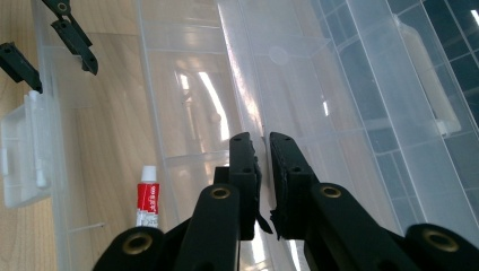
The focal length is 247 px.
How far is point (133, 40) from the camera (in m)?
0.301
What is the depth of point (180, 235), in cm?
6.6
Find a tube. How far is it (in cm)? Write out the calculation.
Pixel: (147, 198)
Edge pixels: (138, 196), (158, 197)
Size in the image = sqrt((158 - 138)**2 + (197 - 196)**2) = 20 px
Physical size ~ 1.9 cm
Depth = focal length * physical size / size in the image = 247 * 1.9 / 20 = 23.5 cm
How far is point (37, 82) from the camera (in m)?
0.170
